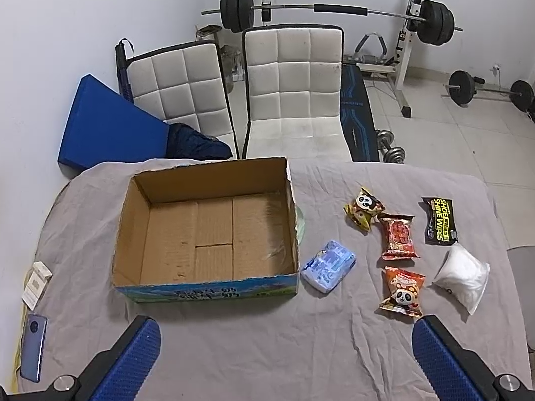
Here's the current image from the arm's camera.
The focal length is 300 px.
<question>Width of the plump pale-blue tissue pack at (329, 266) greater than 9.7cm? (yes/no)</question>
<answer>no</answer>
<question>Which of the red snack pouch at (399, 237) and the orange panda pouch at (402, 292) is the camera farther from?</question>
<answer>The red snack pouch lies farther out.</answer>
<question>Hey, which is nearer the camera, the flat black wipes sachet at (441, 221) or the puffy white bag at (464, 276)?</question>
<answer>The puffy white bag is closest.</answer>
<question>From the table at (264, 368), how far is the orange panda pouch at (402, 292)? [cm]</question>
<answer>That's roughly 28.6cm.</answer>
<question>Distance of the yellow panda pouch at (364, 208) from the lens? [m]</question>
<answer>Its depth is about 0.620m.</answer>
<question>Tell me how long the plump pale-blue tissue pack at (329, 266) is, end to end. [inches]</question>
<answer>I'd guess 3.9in.</answer>
